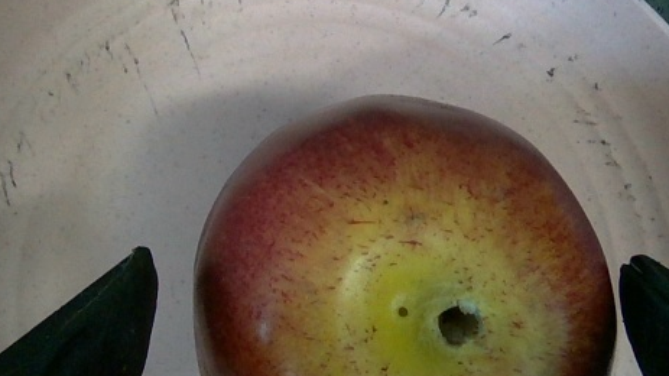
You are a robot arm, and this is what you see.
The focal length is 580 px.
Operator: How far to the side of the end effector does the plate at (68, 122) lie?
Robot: 0.081 m left or so.
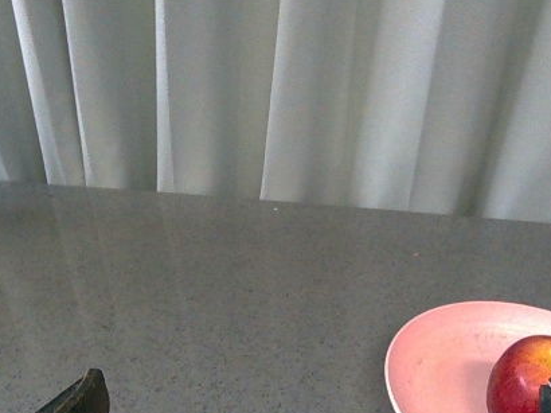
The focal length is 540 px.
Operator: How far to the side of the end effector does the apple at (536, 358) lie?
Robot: 0.177 m right or so.
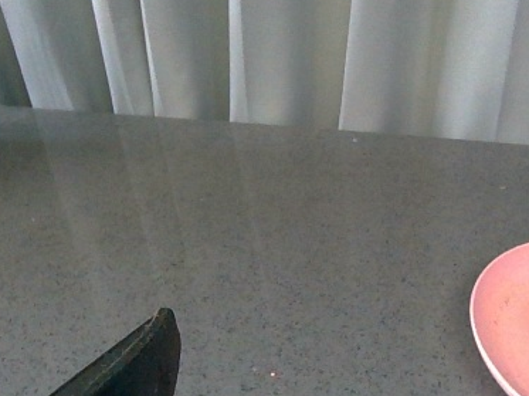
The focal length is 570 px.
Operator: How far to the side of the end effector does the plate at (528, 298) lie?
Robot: 0.140 m right or so.
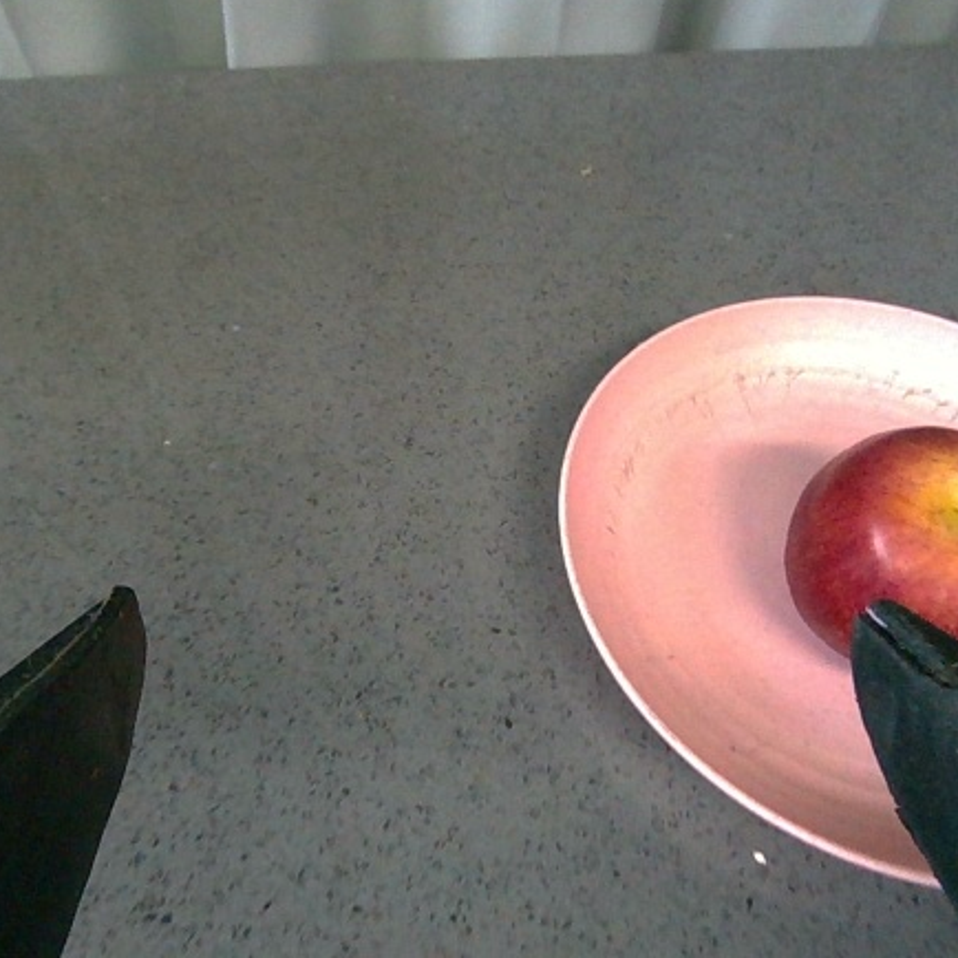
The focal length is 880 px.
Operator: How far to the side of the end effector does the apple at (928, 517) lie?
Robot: 0.141 m right or so.
